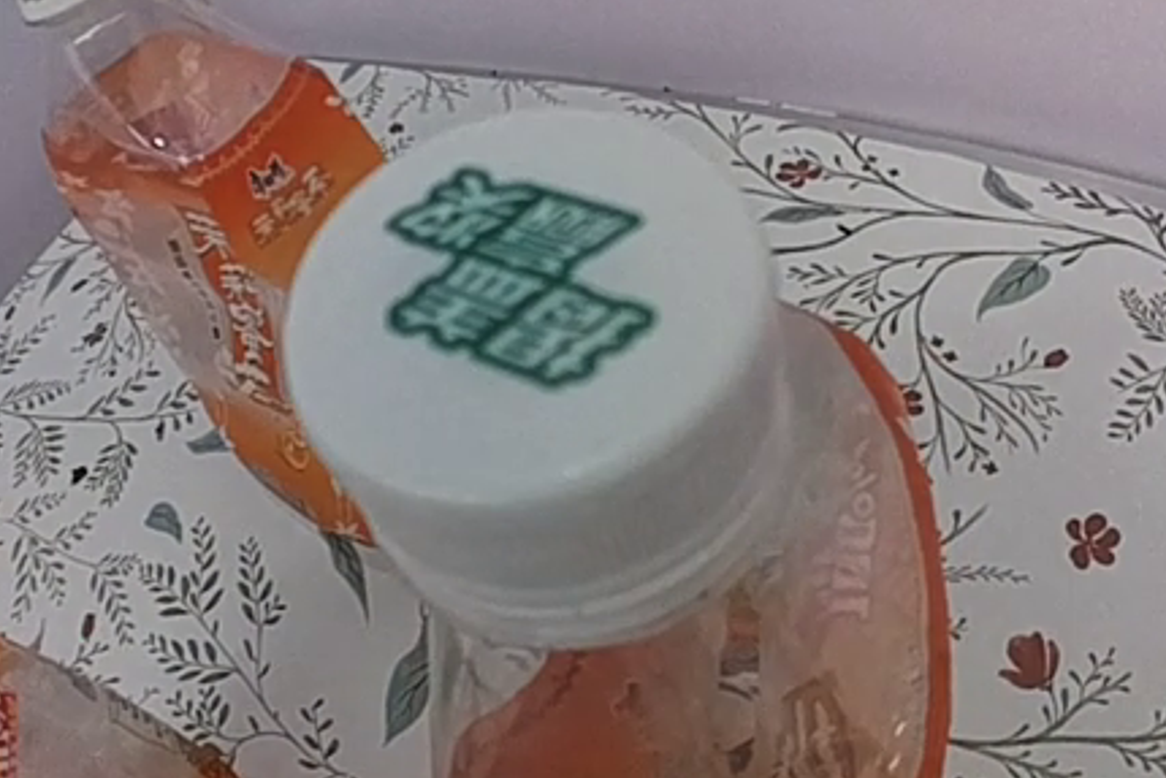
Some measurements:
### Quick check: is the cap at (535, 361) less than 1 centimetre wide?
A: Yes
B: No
B

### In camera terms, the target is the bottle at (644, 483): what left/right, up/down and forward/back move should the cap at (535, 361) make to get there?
0.7 centimetres right, 0.8 centimetres down, 0.2 centimetres back

